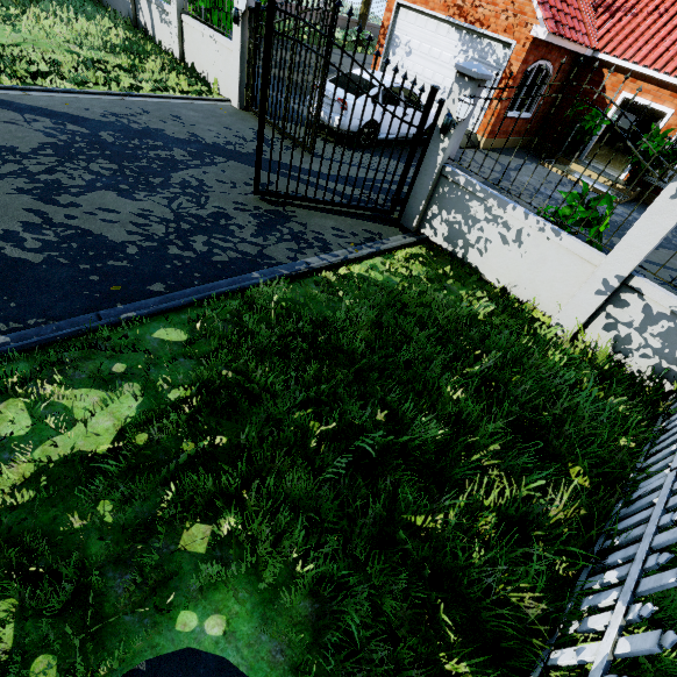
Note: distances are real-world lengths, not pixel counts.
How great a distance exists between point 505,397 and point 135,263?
185 inches

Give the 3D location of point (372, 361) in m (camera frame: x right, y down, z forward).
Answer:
(0.39, 0.26, 4.18)

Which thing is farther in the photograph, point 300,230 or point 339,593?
point 300,230

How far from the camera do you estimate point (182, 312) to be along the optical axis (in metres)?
4.27

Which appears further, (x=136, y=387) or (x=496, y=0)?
(x=496, y=0)

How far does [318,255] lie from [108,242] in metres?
2.80

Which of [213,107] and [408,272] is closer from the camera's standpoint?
[408,272]

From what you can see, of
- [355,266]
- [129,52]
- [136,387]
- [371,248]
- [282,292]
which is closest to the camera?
[136,387]

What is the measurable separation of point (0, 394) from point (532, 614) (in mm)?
4404

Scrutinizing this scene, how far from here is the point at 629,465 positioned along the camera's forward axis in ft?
12.4

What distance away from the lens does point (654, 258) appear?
30.6 feet

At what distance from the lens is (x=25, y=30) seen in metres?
9.37

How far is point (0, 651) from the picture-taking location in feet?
6.64

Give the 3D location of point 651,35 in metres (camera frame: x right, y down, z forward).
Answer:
(10.22, -9.86, 12.26)

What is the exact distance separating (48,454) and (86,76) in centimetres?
993

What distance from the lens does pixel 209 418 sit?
3.37 m

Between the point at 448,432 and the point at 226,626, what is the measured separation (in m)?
2.41

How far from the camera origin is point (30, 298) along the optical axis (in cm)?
390

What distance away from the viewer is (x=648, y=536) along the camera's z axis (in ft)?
8.47

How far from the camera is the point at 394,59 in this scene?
14.6m

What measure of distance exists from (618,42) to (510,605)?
17.4 meters

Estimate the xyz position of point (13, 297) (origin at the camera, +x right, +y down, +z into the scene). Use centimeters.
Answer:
(-332, -42, 386)

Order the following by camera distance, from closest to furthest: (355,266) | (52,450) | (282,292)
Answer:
(52,450) → (282,292) → (355,266)
